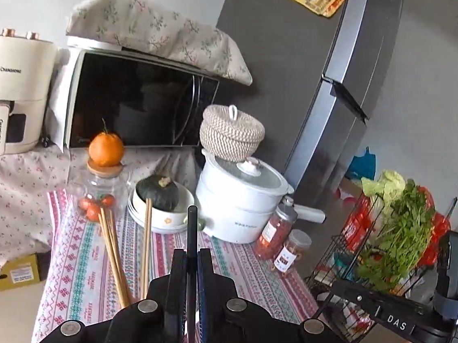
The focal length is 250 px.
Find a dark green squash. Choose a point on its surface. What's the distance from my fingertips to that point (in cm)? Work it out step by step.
Where the fingertips would meet: pixel (191, 257), depth ≈ 13.1 cm
Dark green squash: pixel (160, 188), depth ≈ 58.4 cm
Forward = object depth − fingertip depth = 58.4 − 13.1 = 45.3 cm
Right of the fingertips ≈ -7.5 cm
Down from the fingertips ≈ -4.3 cm
Distance = √(forward² + right² + down²) = √(45.3² + (-7.5)² + (-4.3)²) = 46.1 cm
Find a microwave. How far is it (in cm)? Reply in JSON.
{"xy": [146, 99], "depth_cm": 64.8}
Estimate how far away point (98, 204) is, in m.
0.58
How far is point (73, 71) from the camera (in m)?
0.49
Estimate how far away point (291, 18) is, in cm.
69.5
